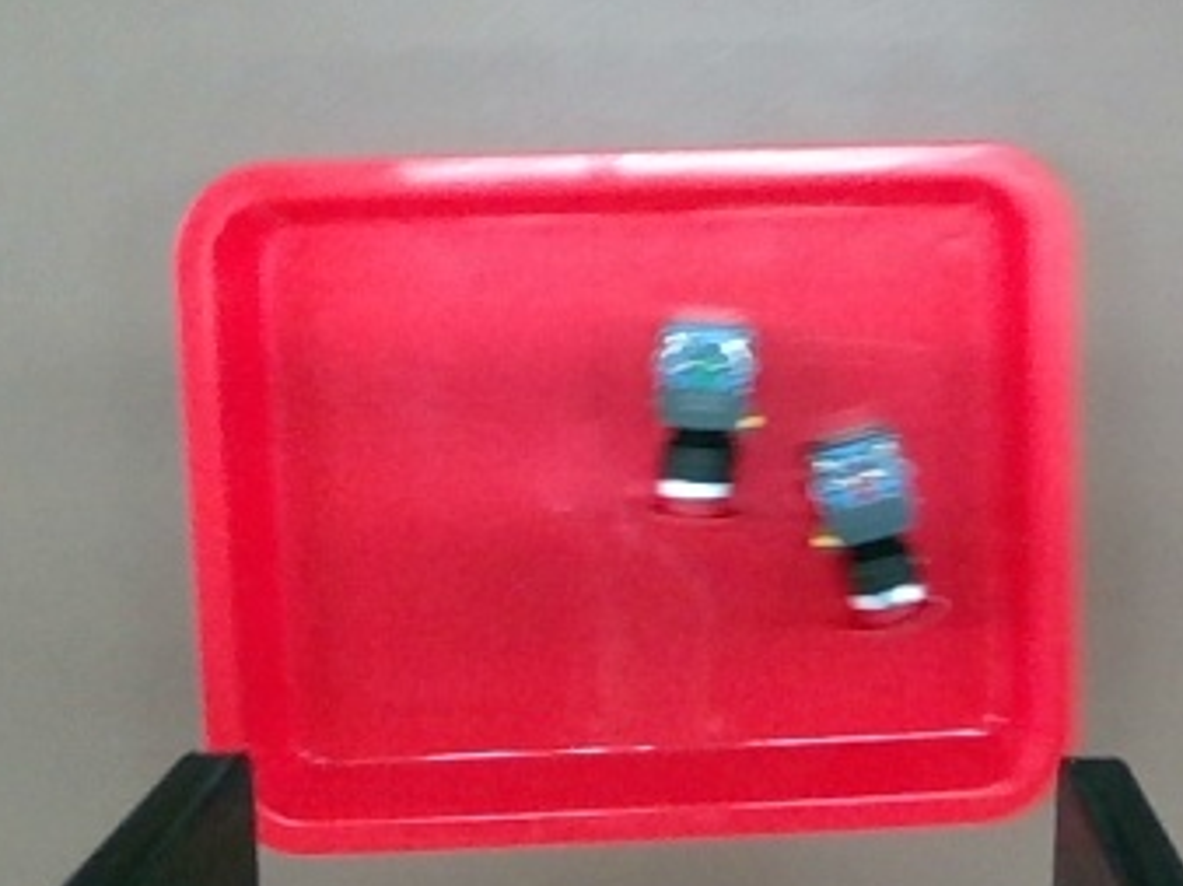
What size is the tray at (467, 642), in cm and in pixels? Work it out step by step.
True span: about 33.9 cm
Edges: (195, 509), (1073, 486)
Span in pixels = sqrt((1073 - 195)^2 + (509 - 486)^2) = 878 px
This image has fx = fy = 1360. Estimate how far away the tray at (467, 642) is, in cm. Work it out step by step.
Depth = focal length * true span / span in pixels = 1360 * 33.9 / 878 = 52.5 cm
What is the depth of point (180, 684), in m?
0.548
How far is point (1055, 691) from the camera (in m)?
0.532
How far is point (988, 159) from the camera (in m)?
0.521
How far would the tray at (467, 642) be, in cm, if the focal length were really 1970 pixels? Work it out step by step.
Depth = focal length * true span / span in pixels = 1970 * 33.9 / 878 = 76.1 cm
